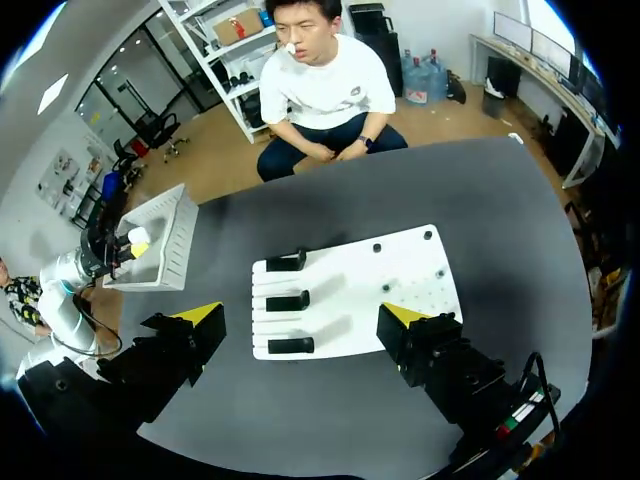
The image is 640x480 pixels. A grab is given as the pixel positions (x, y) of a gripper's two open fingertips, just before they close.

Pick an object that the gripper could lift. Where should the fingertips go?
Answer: [[294, 330], [296, 360]]

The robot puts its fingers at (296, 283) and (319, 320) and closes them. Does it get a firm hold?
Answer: Yes

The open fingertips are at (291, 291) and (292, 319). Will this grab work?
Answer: Yes

